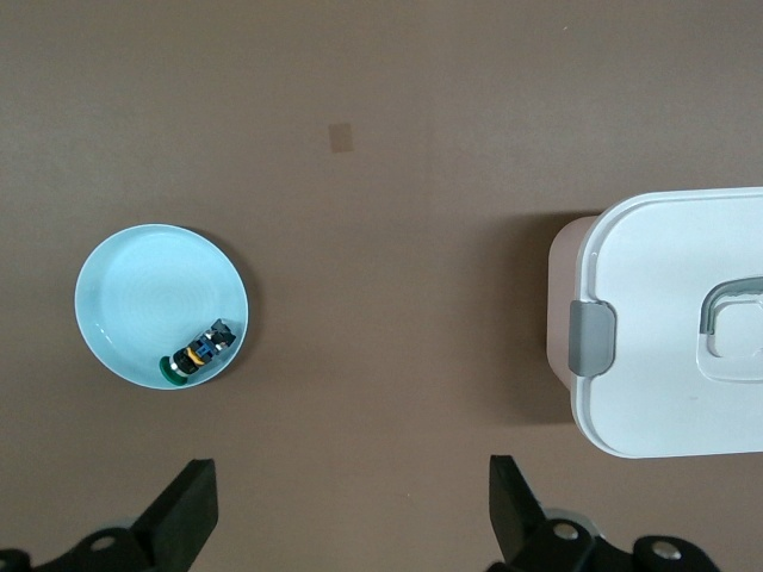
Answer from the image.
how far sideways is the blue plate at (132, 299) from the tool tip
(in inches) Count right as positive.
-10.8
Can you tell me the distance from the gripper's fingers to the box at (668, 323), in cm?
33.5
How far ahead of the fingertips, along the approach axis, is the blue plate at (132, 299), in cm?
35.4
